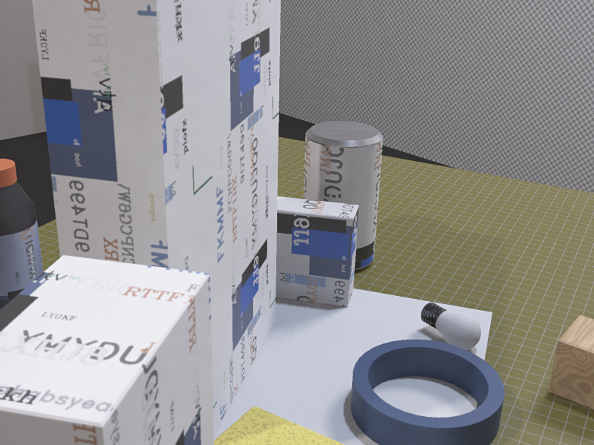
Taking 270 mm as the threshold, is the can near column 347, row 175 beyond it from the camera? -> yes
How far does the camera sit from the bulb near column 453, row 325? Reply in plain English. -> About 546 mm.
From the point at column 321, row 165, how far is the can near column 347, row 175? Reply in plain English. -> Close to 23 mm.
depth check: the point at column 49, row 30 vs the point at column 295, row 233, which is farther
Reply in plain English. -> Farther: the point at column 295, row 233
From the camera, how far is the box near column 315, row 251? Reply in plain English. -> The camera is 598 mm from the box near column 315, row 251.
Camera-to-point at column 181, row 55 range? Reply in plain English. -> It's 341 mm away.
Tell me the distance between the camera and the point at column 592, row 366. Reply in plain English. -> About 487 mm.
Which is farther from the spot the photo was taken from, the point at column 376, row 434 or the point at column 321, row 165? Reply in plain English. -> The point at column 321, row 165 lies farther out.
